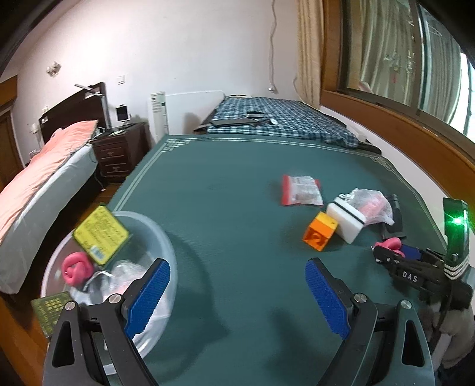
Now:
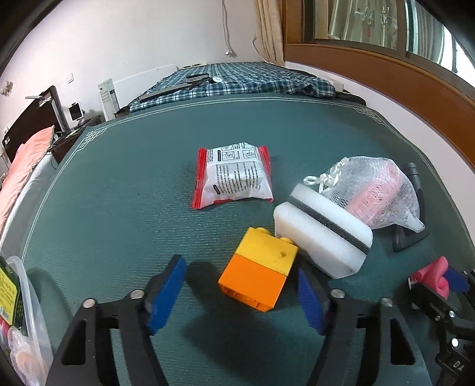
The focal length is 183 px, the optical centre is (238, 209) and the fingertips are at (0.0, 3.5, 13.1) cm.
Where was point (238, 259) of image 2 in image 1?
[317, 221]
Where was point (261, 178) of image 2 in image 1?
[318, 194]
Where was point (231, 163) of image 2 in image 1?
[304, 185]
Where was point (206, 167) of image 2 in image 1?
[291, 185]
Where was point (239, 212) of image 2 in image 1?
[306, 210]
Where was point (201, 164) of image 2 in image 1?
[286, 183]
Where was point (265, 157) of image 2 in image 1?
[318, 185]
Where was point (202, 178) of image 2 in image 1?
[288, 190]
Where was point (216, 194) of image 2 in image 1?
[295, 199]
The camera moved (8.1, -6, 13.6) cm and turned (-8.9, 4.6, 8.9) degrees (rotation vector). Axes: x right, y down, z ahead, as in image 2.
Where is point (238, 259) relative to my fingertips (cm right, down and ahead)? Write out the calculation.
Match in image 1: (317, 221)
Lens distortion: small
With the camera's turn undone = (317, 221) rotated by (8.9, -4.6, -8.9) degrees = (299, 182)
Shift in y = 182 - 259 = -77 px
Pixels from centre = 182 - 209 = -27 px
Depth = (focal length · move down - pixels from centre · move ahead) / shift = (183 · (-6) - (-27) · 13.6) / (-77) = (-1098 - (-367.2)) / (-77) = -730.8 / (-77) = 9.5 cm
Right of the camera = (x - centre x) · depth / focal length = (238 - 238) · 9.5 / 183 = 0.0 cm
Down from the camera = (y - centre y) · depth / focal length = (259 - 209) · 9.5 / 183 = 2.6 cm
From the fingertips = (right, down, depth) - fingertips = (0.0, 2.6, 9.5) - (0.0, 3.5, 13.1) = (0.0, -0.9, -3.6) cm
Between the fingers? maybe
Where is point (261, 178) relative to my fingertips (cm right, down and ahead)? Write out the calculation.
Match in image 1: (318, 194)
Lens distortion: too large to triangulate
Depth by eye ≈ 14.2 cm
Right of the camera = (x - centre x) · depth / focal length = (261 - 238) · 14.2 / 183 = 1.8 cm
Down from the camera = (y - centre y) · depth / focal length = (178 - 209) · 14.2 / 183 = -2.4 cm
From the fingertips = (right, down, depth) - fingertips = (1.8, -2.4, 14.2) - (0.0, 3.5, 13.1) = (1.8, -5.9, 1.1) cm
Between the fingers? no
